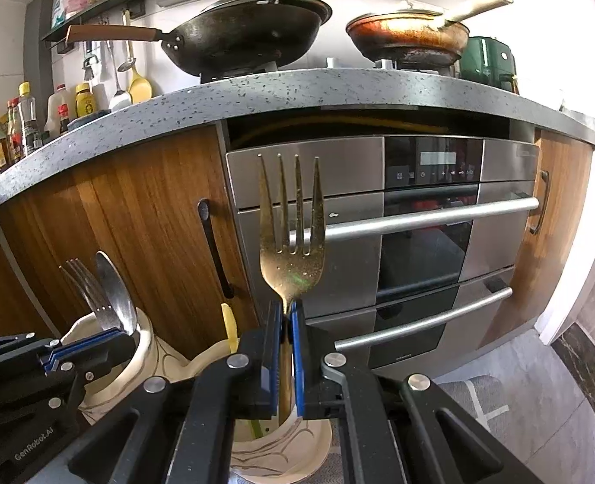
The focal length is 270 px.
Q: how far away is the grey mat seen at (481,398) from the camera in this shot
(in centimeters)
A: 19.5 cm.
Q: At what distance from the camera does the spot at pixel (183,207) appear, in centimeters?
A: 31.9 cm.
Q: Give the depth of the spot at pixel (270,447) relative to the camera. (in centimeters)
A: 11.3 cm.
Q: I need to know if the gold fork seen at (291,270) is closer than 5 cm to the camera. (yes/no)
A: No.
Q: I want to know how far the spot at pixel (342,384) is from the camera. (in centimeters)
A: 7.1 cm.
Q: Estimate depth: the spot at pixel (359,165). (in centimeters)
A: 33.0 cm.
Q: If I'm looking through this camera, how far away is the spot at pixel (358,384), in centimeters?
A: 6.8 cm.
